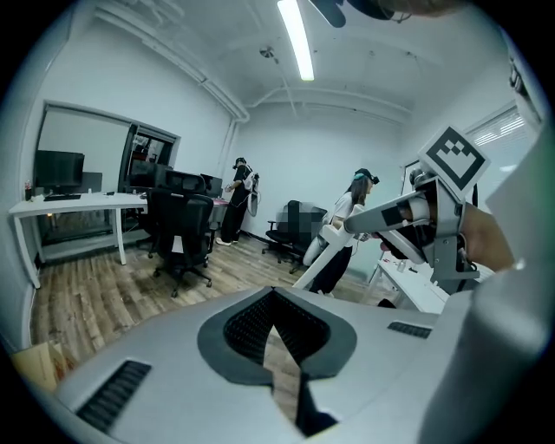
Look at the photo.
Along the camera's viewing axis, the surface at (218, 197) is 116.0 in out.
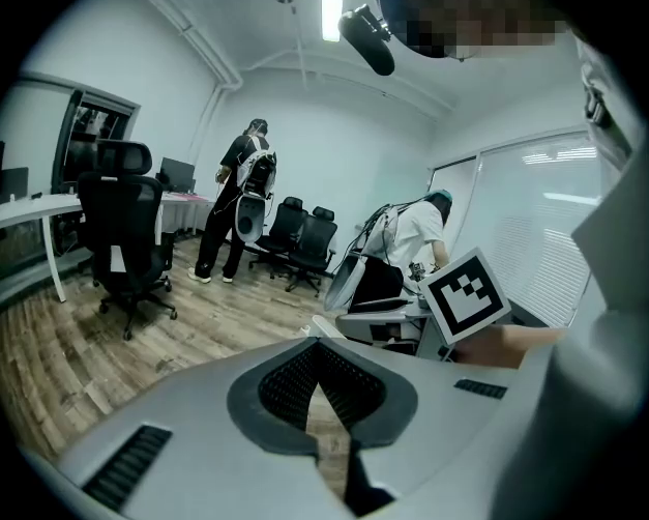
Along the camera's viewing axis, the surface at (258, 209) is 56.2 in out.
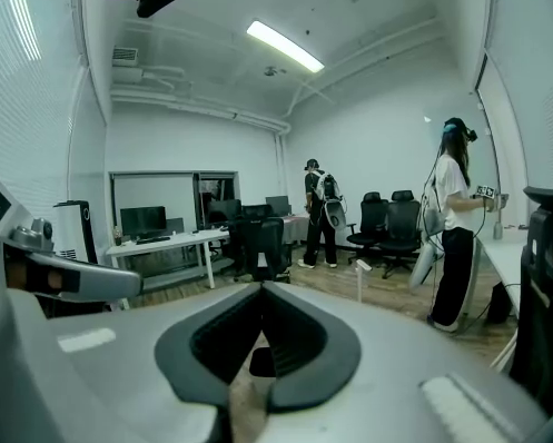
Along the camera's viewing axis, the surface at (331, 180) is 99.9 in out.
